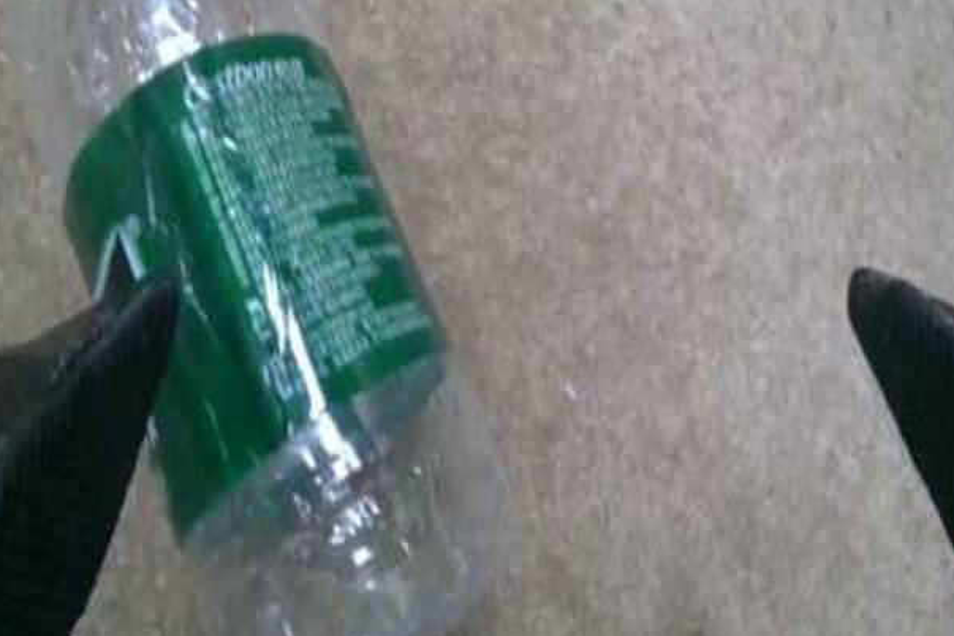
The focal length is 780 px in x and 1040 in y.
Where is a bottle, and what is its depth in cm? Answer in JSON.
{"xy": [321, 445], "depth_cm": 13.2}
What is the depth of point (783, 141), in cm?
29.6
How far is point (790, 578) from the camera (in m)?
0.252
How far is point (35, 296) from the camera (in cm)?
18.2
